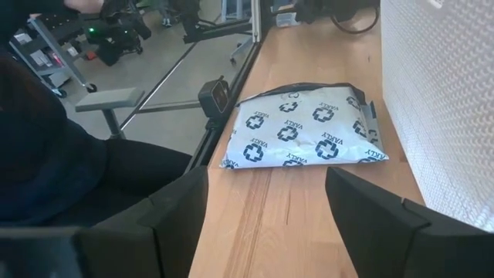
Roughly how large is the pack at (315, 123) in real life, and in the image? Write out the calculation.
Actual size ~ 18.4 cm
Edge pixels: (233, 127), (375, 121)
Apparent size = sqrt((375 - 233)**2 + (127 - 121)**2) = 142 px
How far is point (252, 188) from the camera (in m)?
0.30
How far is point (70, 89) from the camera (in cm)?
310.5
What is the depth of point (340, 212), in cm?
9.2
